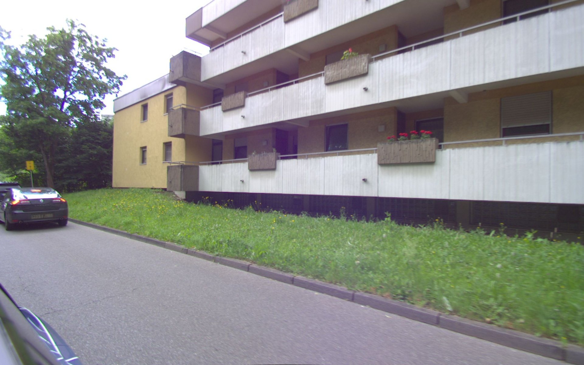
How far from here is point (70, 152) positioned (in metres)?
25.6

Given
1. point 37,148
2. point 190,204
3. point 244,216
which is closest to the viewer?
point 244,216

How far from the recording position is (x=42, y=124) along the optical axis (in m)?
22.4

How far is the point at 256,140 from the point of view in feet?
48.3

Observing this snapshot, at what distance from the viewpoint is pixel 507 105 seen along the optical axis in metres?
8.15

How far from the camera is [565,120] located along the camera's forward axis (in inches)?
288

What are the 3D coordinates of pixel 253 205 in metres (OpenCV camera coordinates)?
(-1.67, 1.14, 14.99)

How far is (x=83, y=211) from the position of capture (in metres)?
12.9

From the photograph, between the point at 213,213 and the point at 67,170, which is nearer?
the point at 213,213

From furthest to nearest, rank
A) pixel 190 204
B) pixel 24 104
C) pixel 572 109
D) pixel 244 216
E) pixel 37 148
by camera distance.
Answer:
pixel 37 148
pixel 24 104
pixel 190 204
pixel 244 216
pixel 572 109

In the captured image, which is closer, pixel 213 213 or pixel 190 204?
pixel 213 213

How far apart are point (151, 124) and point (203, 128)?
5825 millimetres

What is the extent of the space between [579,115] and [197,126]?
14.1m

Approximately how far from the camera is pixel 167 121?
50.9 ft

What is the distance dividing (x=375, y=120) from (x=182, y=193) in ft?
35.5

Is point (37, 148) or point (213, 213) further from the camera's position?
point (37, 148)

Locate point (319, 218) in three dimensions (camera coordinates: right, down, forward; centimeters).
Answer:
(115, 131, 1096)

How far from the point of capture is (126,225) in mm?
9429

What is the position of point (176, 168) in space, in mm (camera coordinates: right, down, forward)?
(-5396, -626, 14814)

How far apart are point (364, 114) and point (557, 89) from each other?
5.18 metres

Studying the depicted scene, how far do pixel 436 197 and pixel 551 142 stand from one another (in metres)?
2.56

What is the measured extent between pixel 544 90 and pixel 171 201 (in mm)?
14572

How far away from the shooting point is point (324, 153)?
12.0 meters
